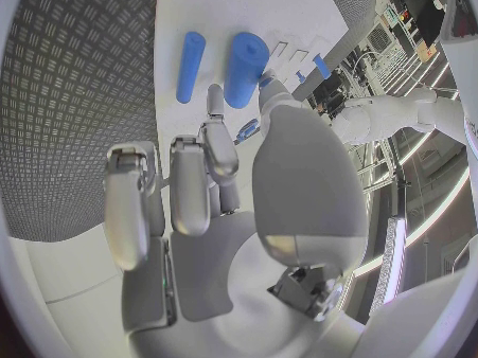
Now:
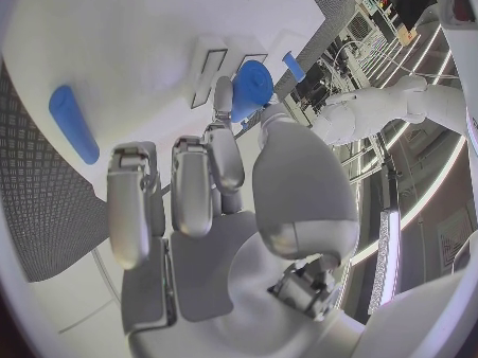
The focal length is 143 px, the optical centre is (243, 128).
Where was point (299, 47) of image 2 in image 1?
[325, 51]
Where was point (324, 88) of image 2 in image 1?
[341, 96]
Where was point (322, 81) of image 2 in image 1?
[340, 88]
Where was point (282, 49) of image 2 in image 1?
[314, 50]
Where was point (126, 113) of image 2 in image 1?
[206, 74]
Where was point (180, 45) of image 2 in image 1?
[258, 32]
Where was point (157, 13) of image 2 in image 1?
[254, 7]
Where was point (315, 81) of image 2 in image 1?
[332, 88]
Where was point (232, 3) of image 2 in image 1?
[292, 12]
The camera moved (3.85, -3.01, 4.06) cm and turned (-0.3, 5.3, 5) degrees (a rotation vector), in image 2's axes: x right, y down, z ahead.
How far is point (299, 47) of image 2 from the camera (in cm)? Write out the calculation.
Match in image 1: (325, 51)
Lens distortion: too large to triangulate
Depth ≈ 25.2 cm
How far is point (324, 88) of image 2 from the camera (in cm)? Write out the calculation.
Match in image 1: (341, 96)
Lens distortion: too large to triangulate
Depth ≈ 165.0 cm
